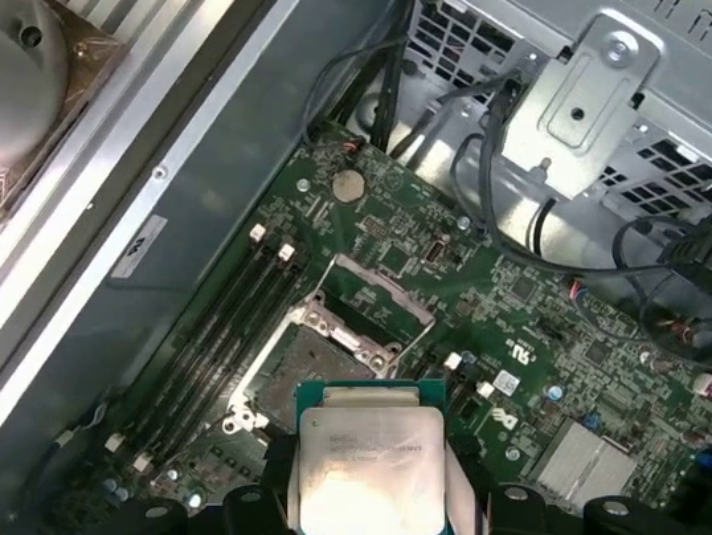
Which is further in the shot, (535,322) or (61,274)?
(535,322)

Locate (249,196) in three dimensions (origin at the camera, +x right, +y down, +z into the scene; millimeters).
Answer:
(-62, -42, 306)

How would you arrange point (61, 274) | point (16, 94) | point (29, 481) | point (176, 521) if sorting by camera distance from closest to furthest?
point (176, 521), point (61, 274), point (29, 481), point (16, 94)

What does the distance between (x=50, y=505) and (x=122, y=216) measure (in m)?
0.227

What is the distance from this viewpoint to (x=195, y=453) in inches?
12.36

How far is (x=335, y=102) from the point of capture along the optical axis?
0.336 metres

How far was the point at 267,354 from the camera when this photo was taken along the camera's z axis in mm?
315

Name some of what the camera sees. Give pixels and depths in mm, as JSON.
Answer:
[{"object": "cpu cover", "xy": [395, 295], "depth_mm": 319}]

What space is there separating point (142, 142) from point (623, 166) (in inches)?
10.00

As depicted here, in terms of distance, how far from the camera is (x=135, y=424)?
312 mm

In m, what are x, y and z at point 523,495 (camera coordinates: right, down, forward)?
(0.035, 0.048, 0.111)

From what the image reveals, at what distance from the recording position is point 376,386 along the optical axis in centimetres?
16.5

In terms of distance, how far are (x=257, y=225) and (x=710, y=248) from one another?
0.756 ft

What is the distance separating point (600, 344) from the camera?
1.046 ft

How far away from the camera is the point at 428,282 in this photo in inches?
12.61

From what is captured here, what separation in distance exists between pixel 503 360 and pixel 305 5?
0.227m

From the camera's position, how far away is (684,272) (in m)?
0.269
